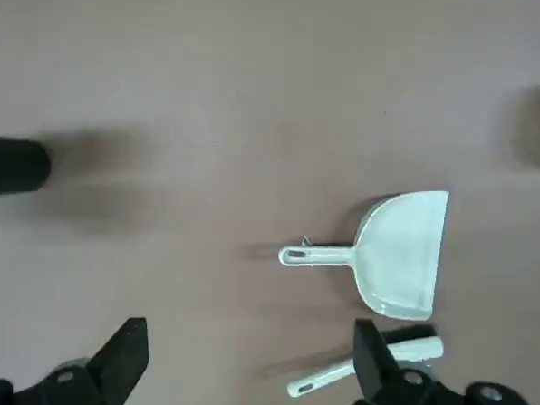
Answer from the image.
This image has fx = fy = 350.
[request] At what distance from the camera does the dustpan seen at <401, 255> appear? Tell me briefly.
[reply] Somewhere near 62.6cm.
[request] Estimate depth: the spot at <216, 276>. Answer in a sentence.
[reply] I'd estimate 65.0cm.
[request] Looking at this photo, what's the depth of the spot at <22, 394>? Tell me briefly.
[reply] 9.9cm.
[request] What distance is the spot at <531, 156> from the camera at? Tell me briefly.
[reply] Roughly 60.0cm.
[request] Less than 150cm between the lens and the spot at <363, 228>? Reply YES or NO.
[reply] YES
